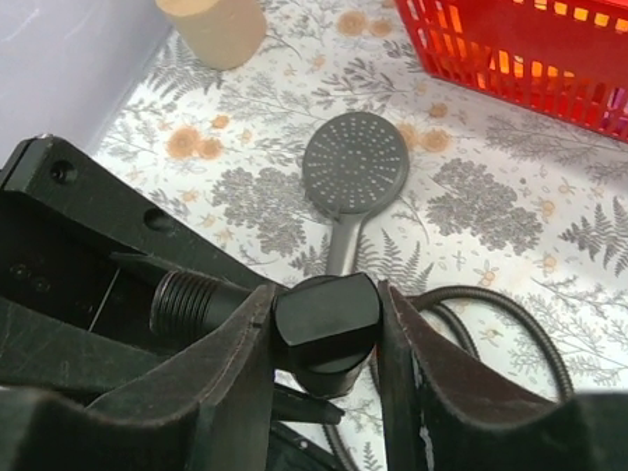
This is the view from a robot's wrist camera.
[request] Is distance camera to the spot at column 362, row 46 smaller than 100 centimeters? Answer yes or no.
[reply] yes
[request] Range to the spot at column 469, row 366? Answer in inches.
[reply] approx. 3.6 inches
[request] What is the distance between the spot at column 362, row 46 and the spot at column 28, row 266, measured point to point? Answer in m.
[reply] approx. 0.582 meters
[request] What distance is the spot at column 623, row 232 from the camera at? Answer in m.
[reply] approx. 0.531 meters
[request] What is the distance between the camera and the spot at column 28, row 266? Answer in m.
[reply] approx. 0.179 meters
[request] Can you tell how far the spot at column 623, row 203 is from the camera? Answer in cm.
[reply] approx. 53.9 centimeters
